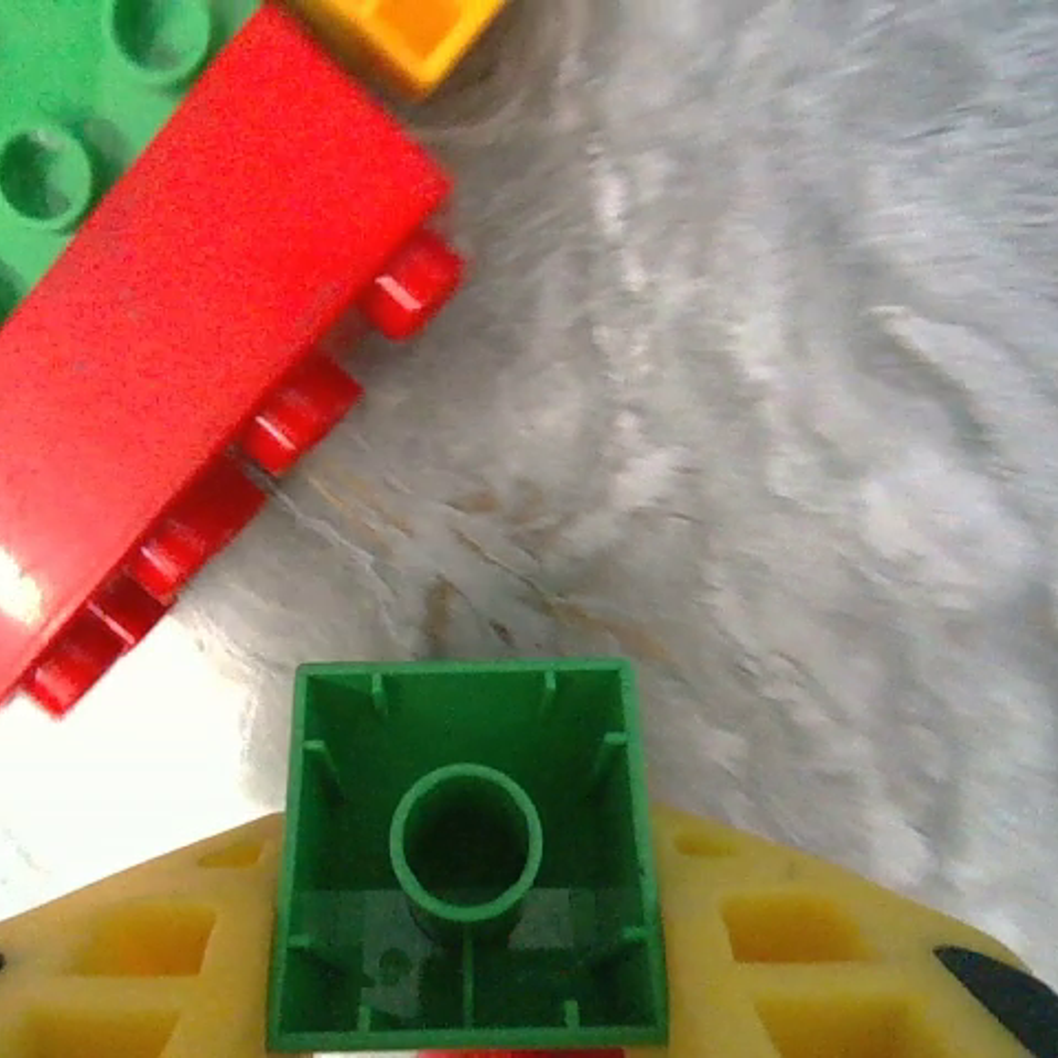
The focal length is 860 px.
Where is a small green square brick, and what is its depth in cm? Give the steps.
Pixel: (521, 887)
Edge pixels: (285, 857), (651, 853)
Size in pixels = sqrt((651 - 285)^2 + (857 - 853)^2) = 366 px
Actual size: about 3.0 cm
Depth = focal length * actual size / size in pixels = 860 * 3.0 / 366 = 7.0 cm
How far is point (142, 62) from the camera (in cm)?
7.4
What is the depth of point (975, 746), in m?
0.109
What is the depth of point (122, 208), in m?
0.066
